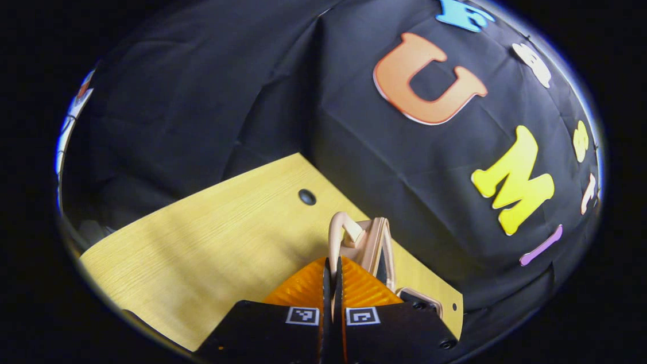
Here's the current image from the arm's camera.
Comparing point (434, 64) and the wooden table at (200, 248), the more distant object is point (434, 64).
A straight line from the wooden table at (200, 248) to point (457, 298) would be 0.98 meters long.
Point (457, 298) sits 0.50 meters from the camera.
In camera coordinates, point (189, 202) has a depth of 0.26 meters.
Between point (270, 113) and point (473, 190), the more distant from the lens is point (270, 113).
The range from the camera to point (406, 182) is 0.50 meters.
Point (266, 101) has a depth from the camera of 0.56 meters.
